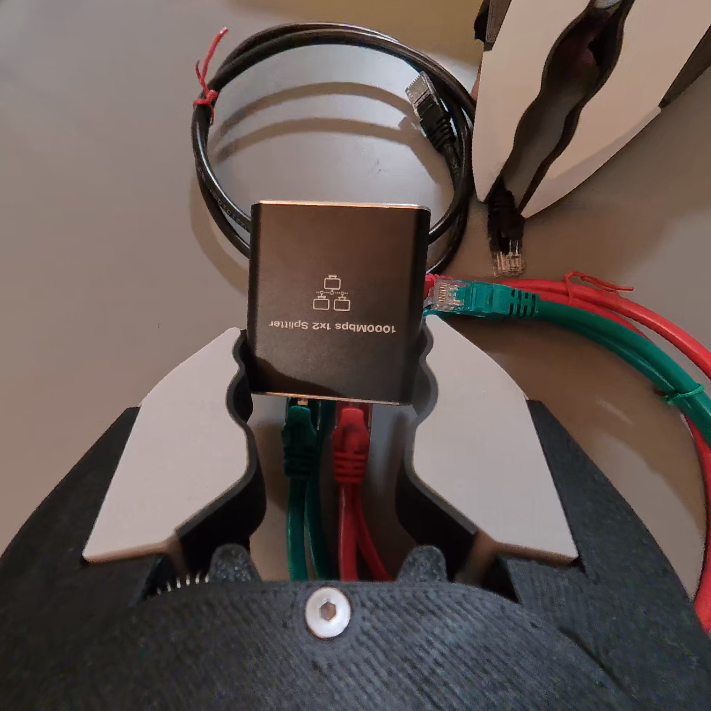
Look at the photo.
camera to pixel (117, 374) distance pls 0.155 m
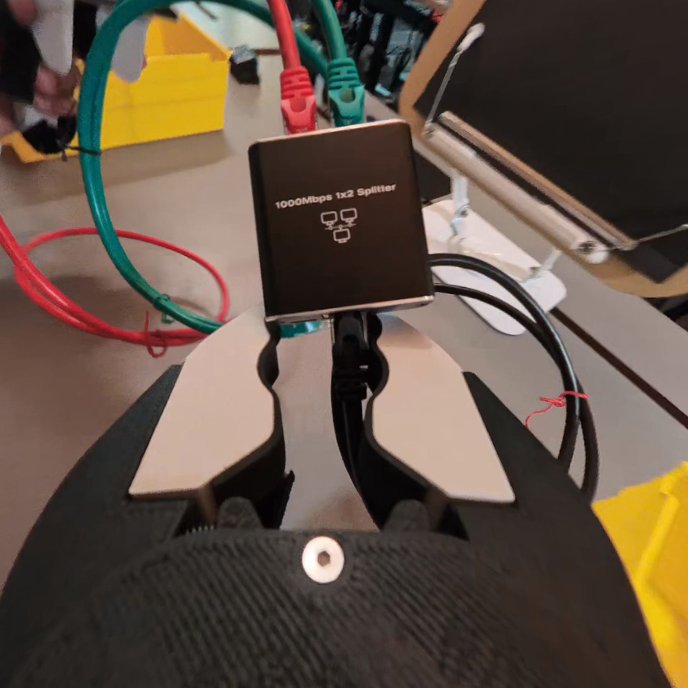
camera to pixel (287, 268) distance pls 0.101 m
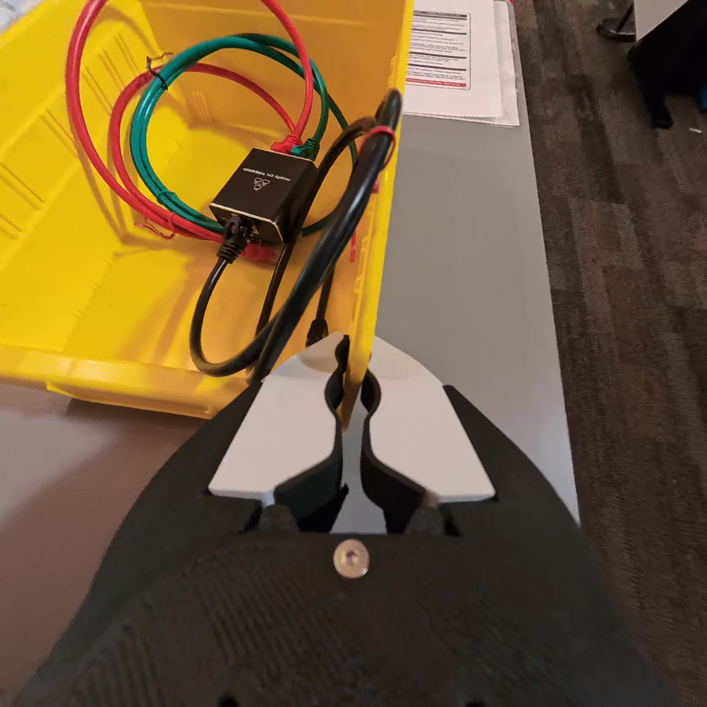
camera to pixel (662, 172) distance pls 1.361 m
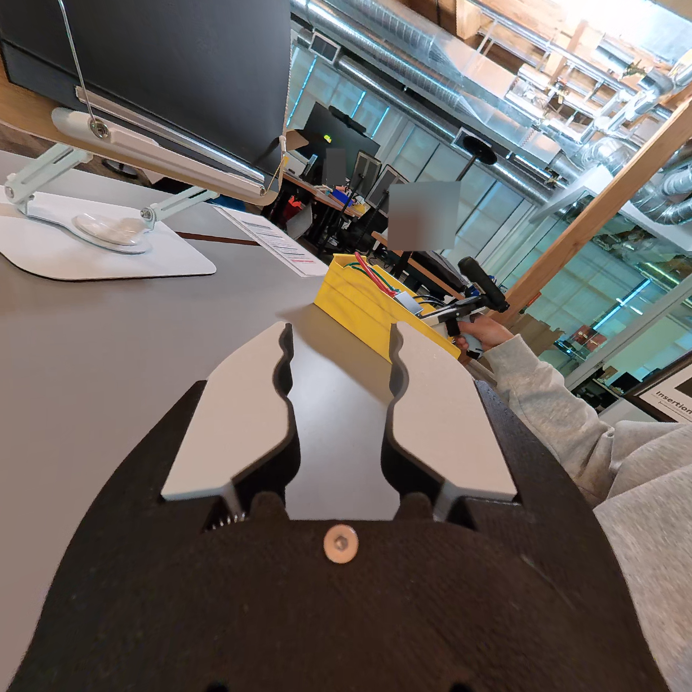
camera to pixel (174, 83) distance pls 0.253 m
